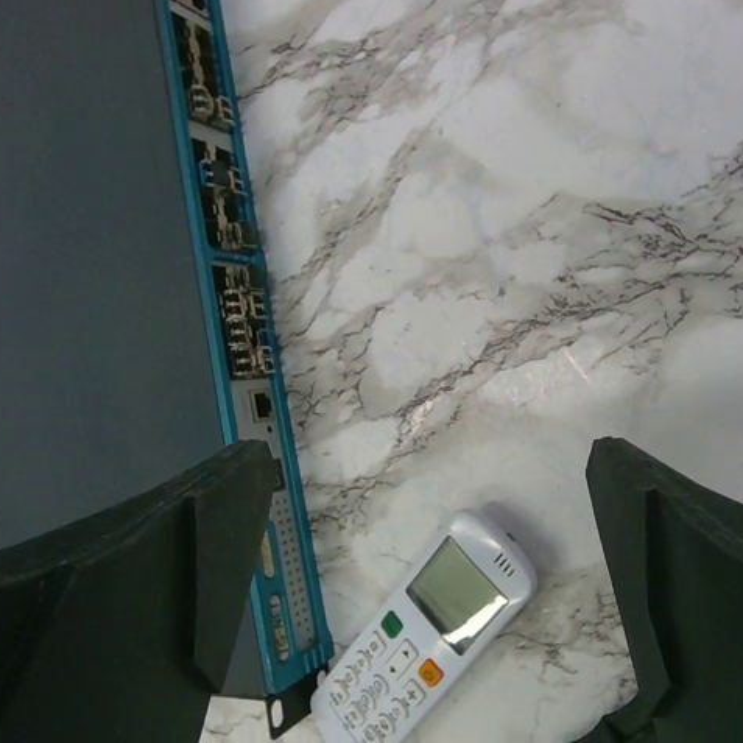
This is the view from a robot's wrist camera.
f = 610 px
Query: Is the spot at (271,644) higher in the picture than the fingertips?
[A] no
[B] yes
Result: A
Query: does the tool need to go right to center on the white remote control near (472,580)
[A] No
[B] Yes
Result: B
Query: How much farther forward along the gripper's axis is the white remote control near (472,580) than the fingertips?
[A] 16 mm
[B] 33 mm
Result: A
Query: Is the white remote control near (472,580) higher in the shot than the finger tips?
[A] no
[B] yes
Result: A
